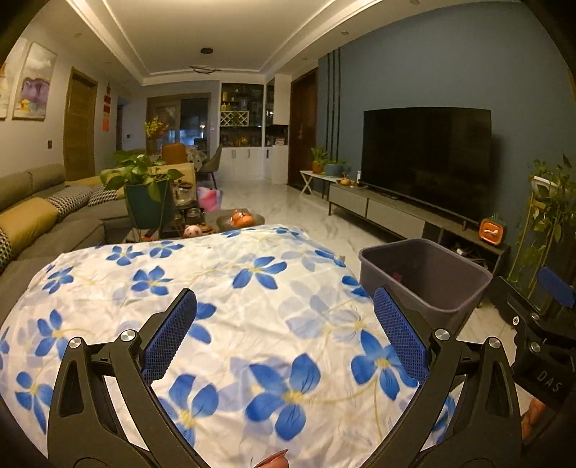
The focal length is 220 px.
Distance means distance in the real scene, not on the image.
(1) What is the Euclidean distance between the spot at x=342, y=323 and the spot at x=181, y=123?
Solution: Somewhere around 5.26 m.
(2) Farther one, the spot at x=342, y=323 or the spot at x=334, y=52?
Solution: The spot at x=334, y=52 is the farther one.
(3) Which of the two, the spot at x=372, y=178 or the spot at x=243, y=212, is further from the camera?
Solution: That would be the spot at x=372, y=178.
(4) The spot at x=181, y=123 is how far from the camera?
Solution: Maybe 4.16 m.
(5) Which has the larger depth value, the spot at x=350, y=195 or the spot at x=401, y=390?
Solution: the spot at x=350, y=195
